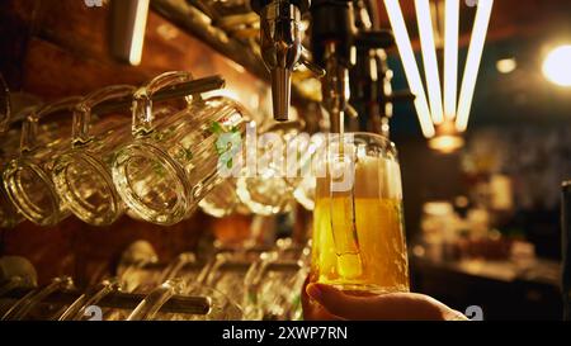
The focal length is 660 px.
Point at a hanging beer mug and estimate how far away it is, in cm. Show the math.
Location: (175, 152)
Opposite edges: (135, 212), (218, 85)
Size in the image = √((218 − 135)² + (212 − 85)²) = 152 px
True size ≈ 13.2 cm
Depth = focal length × true size ÷ size in the image = 660 × 13.2 ÷ 152 = 57.3 cm
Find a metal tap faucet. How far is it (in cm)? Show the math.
Location: (335, 88)
Opposite edges: (331, 42), (339, 132)
Size in the image = √((339 − 331)² + (132 − 42)²) = 90 px
True size ≈ 9.5 cm
Depth = focal length × true size ÷ size in the image = 660 × 9.5 ÷ 90 = 69.7 cm
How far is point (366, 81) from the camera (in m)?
0.820
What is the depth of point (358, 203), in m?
0.589
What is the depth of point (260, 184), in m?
0.764
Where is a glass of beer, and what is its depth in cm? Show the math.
Location: (359, 217)
Opposite edges: (355, 133), (363, 293)
Size in the image = √((363 − 355)² + (293 − 133)²) = 160 px
True size ≈ 14.4 cm
Depth = focal length × true size ÷ size in the image = 660 × 14.4 ÷ 160 = 59.4 cm
